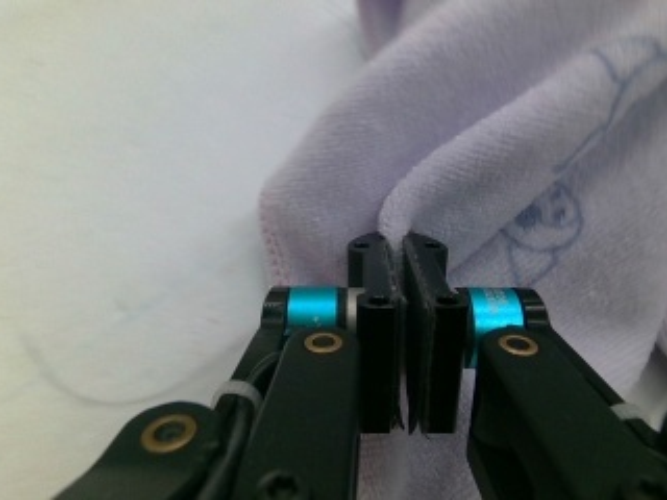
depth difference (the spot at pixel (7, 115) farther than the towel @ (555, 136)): 5.2 cm
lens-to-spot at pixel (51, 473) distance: 10.2 cm
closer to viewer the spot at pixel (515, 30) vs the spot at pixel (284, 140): the spot at pixel (515, 30)
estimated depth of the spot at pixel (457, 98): 11.4 cm
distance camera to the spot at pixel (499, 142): 10.6 cm
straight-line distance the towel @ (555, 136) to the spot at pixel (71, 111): 15.5 cm
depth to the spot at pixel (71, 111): 15.9 cm
